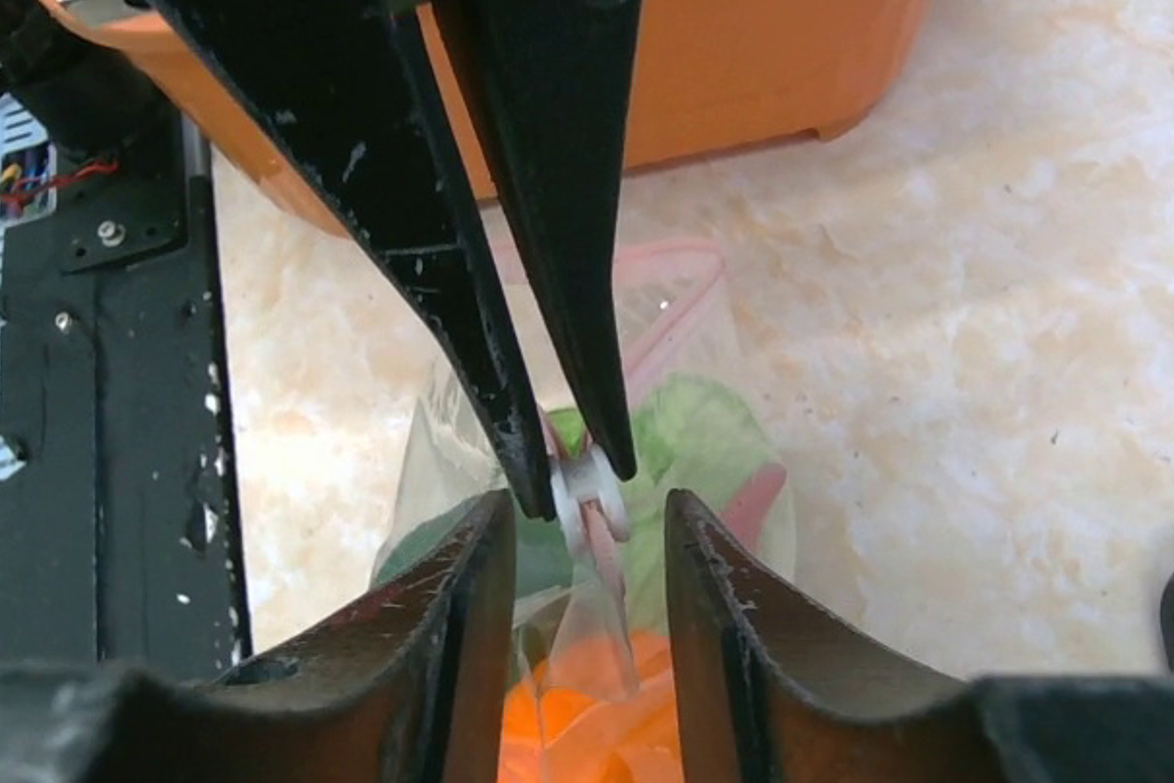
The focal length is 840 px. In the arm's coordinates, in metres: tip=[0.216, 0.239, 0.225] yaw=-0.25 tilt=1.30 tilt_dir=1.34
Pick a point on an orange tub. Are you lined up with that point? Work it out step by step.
Orange tub: pixel (785, 0)
Going straight down, the gripper lands at: (590, 509)
Error right in the picture ~ 0.064 m
Error up in the picture ~ 0.230 m
Picture right, in the arm's axes = (cos(yaw), sin(yaw)) = (cos(-0.25), sin(-0.25)) = (0.969, -0.247)
Picture up, in the arm's axes = (-sin(yaw), cos(yaw)) = (0.247, 0.969)
Move = error right * picture right + error up * picture up = 0.064 * (0.969, -0.247) + 0.230 * (0.247, 0.969) = (0.119, 0.207) m
Goal = tip + move = (0.216, 0.239) + (0.119, 0.207) = (0.335, 0.446) m
Length of the move = sqrt(0.119**2 + 0.207**2) = 0.239 m
Lined up (within 0.02 m)? 0.239 >= 0.02, so no
